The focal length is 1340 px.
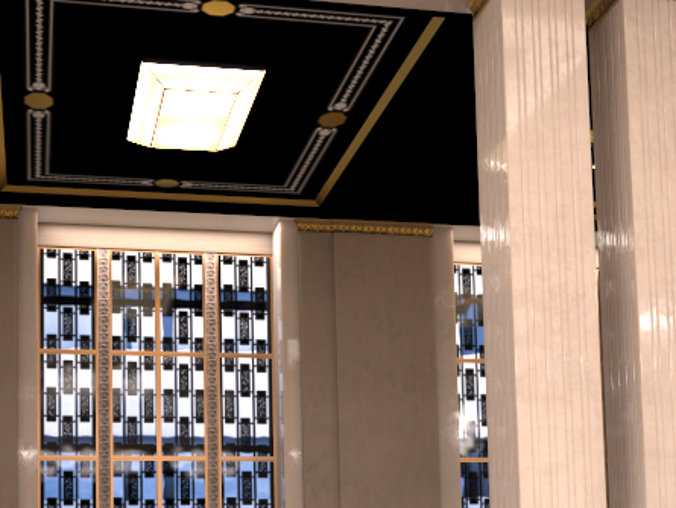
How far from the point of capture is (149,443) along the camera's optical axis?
1673cm

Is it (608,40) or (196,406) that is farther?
(196,406)

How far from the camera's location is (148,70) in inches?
512

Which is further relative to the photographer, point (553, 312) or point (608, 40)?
point (608, 40)

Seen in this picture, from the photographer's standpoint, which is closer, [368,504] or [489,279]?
[489,279]

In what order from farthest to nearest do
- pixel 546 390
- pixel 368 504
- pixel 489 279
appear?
pixel 368 504
pixel 489 279
pixel 546 390

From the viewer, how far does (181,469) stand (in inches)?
658

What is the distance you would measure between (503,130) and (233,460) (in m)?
7.55

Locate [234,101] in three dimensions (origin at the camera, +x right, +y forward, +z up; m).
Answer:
(-1.00, 13.46, 1.44)

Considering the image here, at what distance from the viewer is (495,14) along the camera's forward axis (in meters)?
11.1

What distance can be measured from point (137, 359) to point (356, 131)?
434 centimetres

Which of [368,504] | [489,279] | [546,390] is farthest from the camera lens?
[368,504]

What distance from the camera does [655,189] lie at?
10849 millimetres

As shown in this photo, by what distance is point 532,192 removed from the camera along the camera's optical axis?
10.6 m

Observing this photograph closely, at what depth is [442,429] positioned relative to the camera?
1702cm

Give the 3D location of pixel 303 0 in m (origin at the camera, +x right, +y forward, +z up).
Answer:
(-0.29, 11.58, 2.04)

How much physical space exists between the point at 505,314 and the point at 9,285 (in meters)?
7.81

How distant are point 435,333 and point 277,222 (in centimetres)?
246

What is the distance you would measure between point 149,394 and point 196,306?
1307 mm

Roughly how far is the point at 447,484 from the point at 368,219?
351 centimetres

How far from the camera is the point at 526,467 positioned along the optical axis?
998 centimetres

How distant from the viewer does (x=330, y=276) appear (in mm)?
17200

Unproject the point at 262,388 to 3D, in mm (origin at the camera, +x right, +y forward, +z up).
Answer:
(-981, 17245, -1726)
